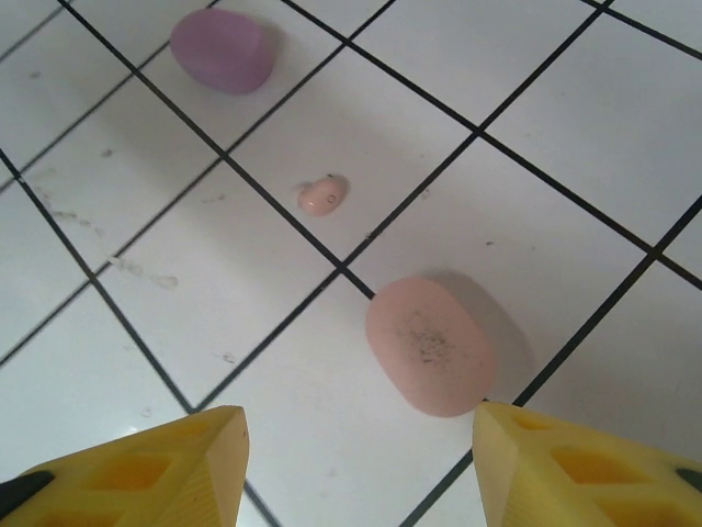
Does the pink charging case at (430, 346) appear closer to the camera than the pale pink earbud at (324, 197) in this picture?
yes

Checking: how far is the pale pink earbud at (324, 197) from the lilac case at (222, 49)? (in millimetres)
108 mm

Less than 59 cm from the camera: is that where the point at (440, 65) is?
yes

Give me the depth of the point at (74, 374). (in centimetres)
22.3 cm

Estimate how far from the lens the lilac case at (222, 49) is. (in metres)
0.241 m

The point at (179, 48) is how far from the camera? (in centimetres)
24.9 cm

